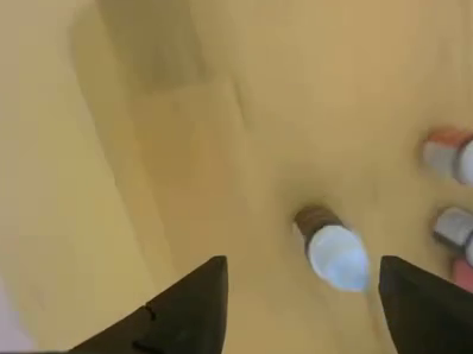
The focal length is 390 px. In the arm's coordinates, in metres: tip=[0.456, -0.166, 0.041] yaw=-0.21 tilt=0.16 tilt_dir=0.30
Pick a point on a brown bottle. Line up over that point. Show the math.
Brown bottle: at (329, 246)
Spot straight below the gripper: (277, 217)
Offset right in the picture ~ 0.011 m
Offset up in the picture ~ 0.001 m
Picture right, in the arm's axes = (cos(yaw), sin(yaw)) = (cos(-0.21), sin(-0.21)) = (0.978, -0.208)
Picture up, in the arm's axes = (-sin(yaw), cos(yaw)) = (0.208, 0.978)
Move = offset right * picture right + offset up * picture up = 0.011 * (0.978, -0.208) + 0.001 * (0.208, 0.978) = (0.011, -0.001) m
New position = tip + move = (0.456, -0.166) + (0.011, -0.001) = (0.467, -0.167) m
Distance to move = sqrt(0.011**2 + (-0.001)**2) = 0.011 m
Lined up already (within 0.02 m)? 0.011 < 0.02, so yes
